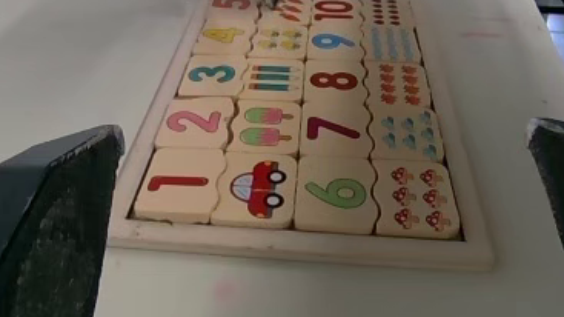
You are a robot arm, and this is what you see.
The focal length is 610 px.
(1) Looking at the number tile at pixel (258, 183), how wide is it? In centimetres, please.
Solution: approx. 2.7 cm
(2) the depth at the puzzle board at pixel (298, 137)? In centimetres, please.
Solution: approx. 24.4 cm
